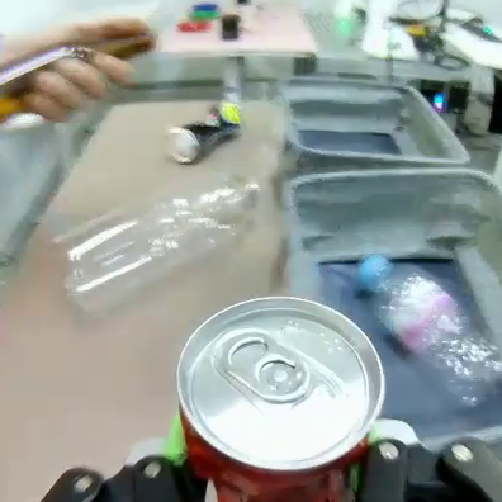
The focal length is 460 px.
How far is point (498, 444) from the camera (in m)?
0.24
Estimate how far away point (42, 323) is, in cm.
43.3
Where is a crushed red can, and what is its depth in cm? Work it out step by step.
Position in the image: (282, 379)
Edges: (186, 441), (379, 411)
Apparent size = √((379 - 186)² + (441 - 411)²) = 195 px
Actual size ≈ 4.7 cm
Distance = focal length × actual size / apparent size = 460 × 4.7 / 195 = 11.1 cm
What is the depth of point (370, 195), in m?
0.45
